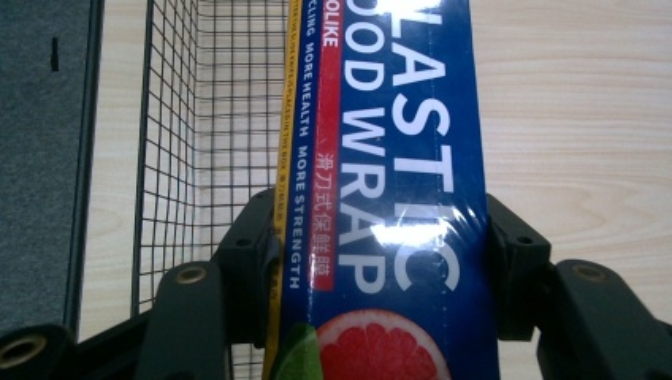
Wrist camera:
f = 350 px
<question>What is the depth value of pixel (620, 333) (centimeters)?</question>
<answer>It's about 5.3cm away.</answer>
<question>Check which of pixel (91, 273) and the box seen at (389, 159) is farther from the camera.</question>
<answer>Pixel (91, 273).</answer>
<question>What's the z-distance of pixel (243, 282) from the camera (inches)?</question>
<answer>Close to 2.8in.</answer>
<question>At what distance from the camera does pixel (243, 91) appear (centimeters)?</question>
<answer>It's roughly 25.2cm from the lens.</answer>
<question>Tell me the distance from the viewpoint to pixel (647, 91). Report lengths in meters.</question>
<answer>0.279m from the camera.</answer>
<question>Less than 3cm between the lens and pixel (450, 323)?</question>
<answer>no</answer>
